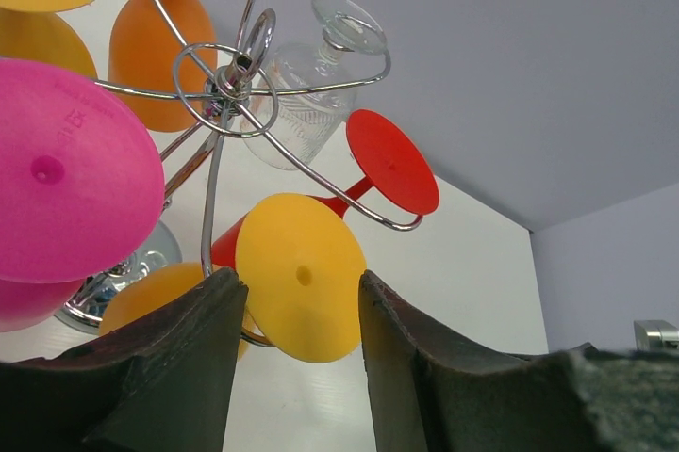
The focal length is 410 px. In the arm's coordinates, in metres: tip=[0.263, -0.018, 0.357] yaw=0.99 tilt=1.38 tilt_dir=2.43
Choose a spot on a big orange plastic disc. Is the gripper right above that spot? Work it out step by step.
Big orange plastic disc: at (302, 264)
Spot straight below the gripper: (277, 287)
Offset right in the picture ≈ 0.013 m
Offset up in the picture ≈ 0.013 m
Picture right, in the arm's axes = (cos(yaw), sin(yaw)) = (cos(0.99), sin(0.99)) = (0.549, 0.836)
Picture up, in the arm's axes = (-sin(yaw), cos(yaw)) = (-0.836, 0.549)
Move = offset right × picture right + offset up × picture up = 0.013 × (0.549, 0.836) + 0.013 × (-0.836, 0.549) = (-0.004, 0.018) m
Goal = tip + move = (0.263, -0.018) + (-0.004, 0.018) = (0.259, 0.000) m
Distance to move = √((-0.004)² + 0.018²) = 0.018 m
Lined up (within 0.02 m)? 0.018 < 0.02, so yes
